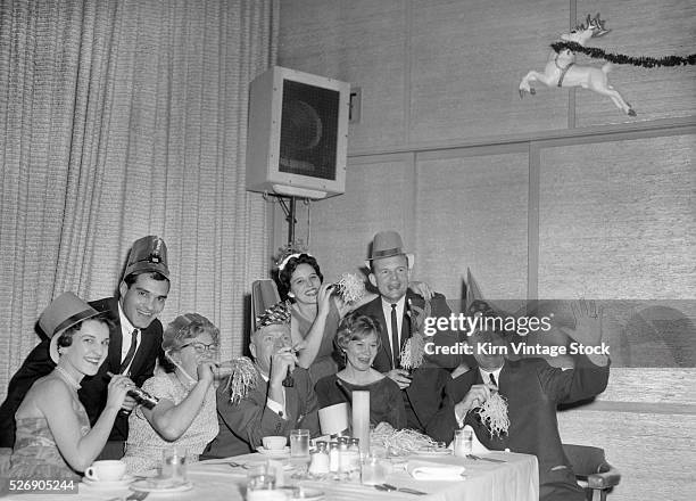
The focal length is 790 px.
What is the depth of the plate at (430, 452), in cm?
282.4
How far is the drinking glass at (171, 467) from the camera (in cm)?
206.2
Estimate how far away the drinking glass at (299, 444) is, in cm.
259.2
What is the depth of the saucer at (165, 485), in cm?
200.4
